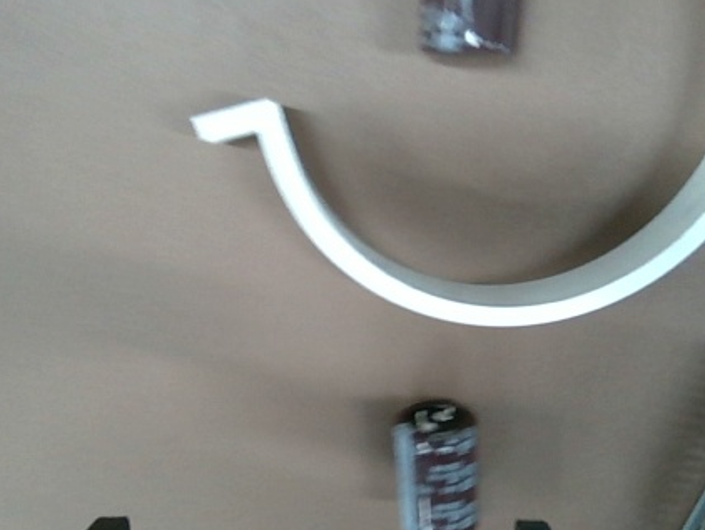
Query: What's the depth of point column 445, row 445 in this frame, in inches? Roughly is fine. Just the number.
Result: 9
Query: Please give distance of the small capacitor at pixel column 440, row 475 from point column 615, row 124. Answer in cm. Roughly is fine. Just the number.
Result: 13
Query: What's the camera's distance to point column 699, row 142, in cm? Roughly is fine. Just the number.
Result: 22
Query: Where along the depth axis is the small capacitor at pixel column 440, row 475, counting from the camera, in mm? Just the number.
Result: 226
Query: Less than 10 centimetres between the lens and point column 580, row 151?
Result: No.
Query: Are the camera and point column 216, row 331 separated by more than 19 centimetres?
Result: Yes.
